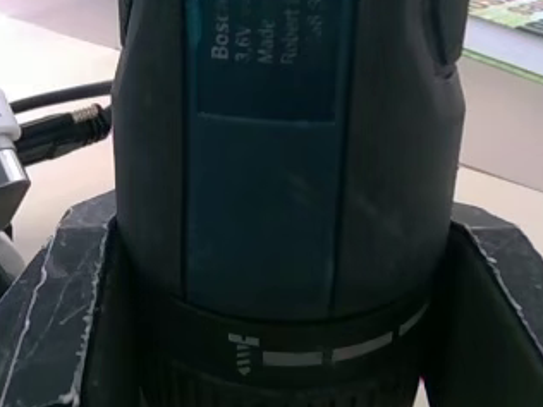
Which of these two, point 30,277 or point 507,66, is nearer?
point 30,277

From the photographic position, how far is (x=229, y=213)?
0.218 ft

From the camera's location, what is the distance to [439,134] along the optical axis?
0.220 ft

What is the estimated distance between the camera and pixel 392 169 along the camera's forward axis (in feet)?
0.215

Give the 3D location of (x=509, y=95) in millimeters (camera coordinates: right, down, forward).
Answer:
(165, -76, 475)

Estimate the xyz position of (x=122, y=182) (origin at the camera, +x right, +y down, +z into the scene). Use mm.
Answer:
(-16, -2, 73)

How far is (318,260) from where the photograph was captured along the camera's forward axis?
0.067m

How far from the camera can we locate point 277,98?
0.062m

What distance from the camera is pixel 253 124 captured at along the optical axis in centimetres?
6.3

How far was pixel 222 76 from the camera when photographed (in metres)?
0.062

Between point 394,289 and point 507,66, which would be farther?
point 507,66

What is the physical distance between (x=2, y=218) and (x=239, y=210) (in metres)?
0.131

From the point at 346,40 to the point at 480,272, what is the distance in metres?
0.030

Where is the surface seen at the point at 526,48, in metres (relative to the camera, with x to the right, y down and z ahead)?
(0.186, -0.113, 0.495)

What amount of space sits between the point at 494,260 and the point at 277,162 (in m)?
0.027

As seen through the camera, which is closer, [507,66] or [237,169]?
[237,169]

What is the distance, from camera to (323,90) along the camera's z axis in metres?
0.061

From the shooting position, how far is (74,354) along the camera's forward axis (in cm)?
6.0

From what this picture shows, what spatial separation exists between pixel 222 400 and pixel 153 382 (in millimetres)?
11

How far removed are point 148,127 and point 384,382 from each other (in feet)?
0.128
